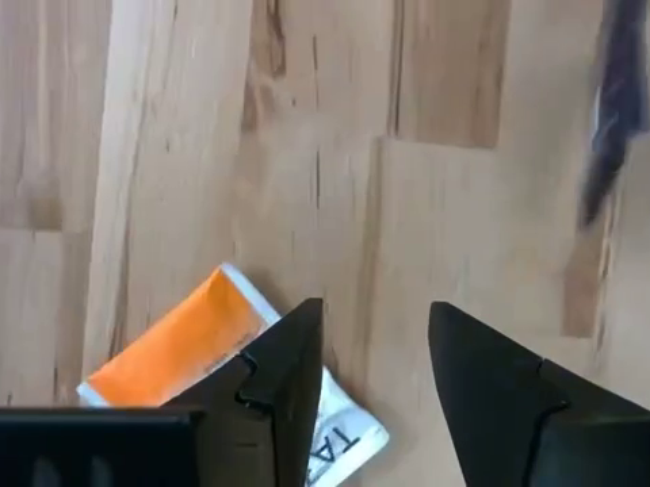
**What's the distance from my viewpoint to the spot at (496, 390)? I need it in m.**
0.071 metres

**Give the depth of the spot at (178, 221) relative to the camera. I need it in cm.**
14.6 centimetres

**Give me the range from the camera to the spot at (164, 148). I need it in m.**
0.145 metres

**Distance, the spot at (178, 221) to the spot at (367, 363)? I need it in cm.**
7.9 centimetres

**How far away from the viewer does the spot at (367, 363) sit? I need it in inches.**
5.9 inches

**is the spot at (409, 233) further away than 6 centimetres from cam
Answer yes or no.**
yes

